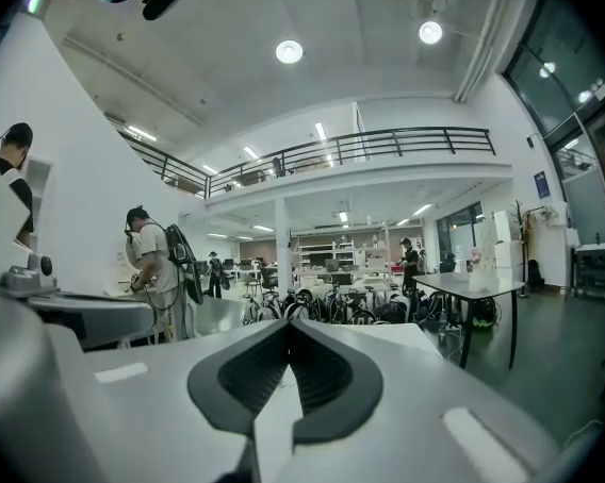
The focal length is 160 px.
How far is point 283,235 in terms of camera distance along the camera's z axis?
3.232 m

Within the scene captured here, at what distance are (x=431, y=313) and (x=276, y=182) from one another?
3.618 metres

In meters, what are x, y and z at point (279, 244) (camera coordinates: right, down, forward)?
(-0.466, 0.055, 3.238)

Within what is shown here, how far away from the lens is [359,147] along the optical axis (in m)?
3.251

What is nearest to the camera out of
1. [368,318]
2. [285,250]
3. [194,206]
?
[368,318]

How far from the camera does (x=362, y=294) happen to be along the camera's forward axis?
7.858ft

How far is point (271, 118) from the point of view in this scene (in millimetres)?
3685

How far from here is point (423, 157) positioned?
2396mm

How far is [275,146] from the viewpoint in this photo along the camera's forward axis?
19.013ft

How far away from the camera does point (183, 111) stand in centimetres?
338.1

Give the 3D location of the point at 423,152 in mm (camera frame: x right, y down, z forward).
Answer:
(2526, -1822, 2661)

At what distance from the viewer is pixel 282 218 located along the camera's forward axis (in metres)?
3.273

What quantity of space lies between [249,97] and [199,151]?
2.657m

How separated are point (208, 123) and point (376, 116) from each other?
4985mm

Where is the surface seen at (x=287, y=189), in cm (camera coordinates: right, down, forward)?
(-32.2, -109.6, 329.5)

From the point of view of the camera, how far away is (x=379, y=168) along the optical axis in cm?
267.7

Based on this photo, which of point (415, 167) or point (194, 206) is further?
point (194, 206)

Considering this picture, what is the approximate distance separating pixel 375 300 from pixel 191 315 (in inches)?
102.83

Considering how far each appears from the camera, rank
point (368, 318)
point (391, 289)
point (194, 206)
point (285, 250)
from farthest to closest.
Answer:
point (194, 206) > point (285, 250) > point (391, 289) > point (368, 318)

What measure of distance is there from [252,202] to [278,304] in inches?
91.47

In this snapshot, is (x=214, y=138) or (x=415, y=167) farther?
(x=214, y=138)

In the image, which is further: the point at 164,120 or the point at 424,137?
the point at 164,120

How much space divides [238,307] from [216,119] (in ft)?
18.081
